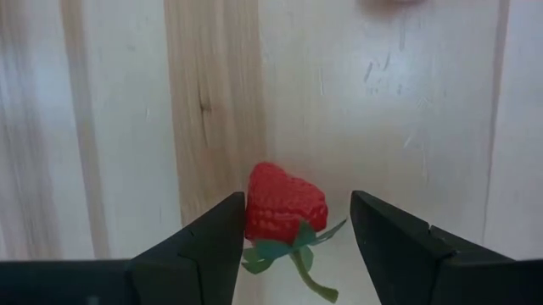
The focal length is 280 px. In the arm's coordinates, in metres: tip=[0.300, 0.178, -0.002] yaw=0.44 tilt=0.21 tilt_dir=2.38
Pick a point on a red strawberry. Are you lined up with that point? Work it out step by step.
Red strawberry: at (285, 199)
Spot straight below the gripper: (299, 200)
Error right in the image ≈ -0.005 m
Error up in the image ≈ 0.003 m
Image right, in the arm's axes = (cos(yaw), sin(yaw)) = (cos(0.44), sin(0.44)) = (0.905, 0.426)
Image up, in the arm's axes = (-sin(yaw), cos(yaw)) = (-0.426, 0.905)
Move = error right * image right + error up * image up = -0.005 * (0.905, 0.426) + 0.003 * (-0.426, 0.905) = (-0.006, 0.001) m
Goal = tip + move = (0.300, 0.178) + (-0.006, 0.001) = (0.294, 0.179) m
Distance to move = sqrt((-0.006)^2 + 0.001^2) = 0.006 m
Lined up (within 0.02 m)? 0.006 < 0.02, so yes
